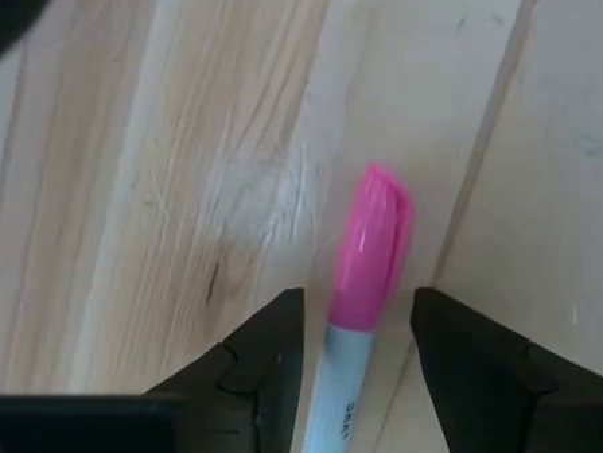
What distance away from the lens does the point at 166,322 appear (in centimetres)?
10.1

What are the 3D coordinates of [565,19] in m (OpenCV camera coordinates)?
(0.050, -0.039, 0.079)

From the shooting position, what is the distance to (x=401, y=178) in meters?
0.088

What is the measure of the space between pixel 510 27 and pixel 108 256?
98mm

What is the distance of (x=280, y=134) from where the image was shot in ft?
0.301

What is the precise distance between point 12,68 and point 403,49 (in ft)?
0.285

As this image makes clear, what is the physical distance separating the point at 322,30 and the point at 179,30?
30 mm

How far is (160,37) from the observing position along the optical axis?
9.5 centimetres

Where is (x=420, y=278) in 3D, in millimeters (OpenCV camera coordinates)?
(25, 11, 89)

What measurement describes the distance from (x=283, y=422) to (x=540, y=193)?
65mm

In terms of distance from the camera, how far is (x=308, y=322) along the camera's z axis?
0.094 metres

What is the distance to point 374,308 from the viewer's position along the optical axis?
0.088 m

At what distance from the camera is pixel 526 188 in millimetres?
83

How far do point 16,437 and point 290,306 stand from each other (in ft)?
0.188

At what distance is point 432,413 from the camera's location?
0.294 ft

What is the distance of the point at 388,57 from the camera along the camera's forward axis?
3.39 inches

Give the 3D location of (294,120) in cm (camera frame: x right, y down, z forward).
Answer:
(-0.1, -2.2, 9.1)

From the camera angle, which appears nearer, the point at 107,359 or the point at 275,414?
the point at 275,414

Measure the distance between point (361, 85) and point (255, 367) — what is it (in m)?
0.057

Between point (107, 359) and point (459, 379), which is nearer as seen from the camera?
point (459, 379)
